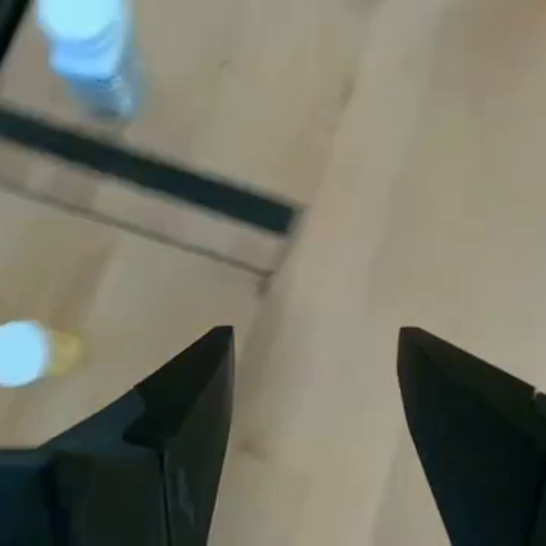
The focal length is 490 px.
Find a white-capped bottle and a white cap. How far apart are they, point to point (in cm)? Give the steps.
White-capped bottle: pixel (87, 25), depth ≈ 24.9 cm
White cap: pixel (15, 351), depth ≈ 19.8 cm
Gap in the image plane ≈ 15.9 cm
Depth gap = 24.9 - 19.8 = 5.1 cm
Total distance = sqrt(gap in the image plane^2 + depth gap^2) = sqrt(15.9^2 + 5.1^2) = 16.7 cm
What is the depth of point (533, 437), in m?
0.061
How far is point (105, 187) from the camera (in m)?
0.318
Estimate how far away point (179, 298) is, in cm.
26.5
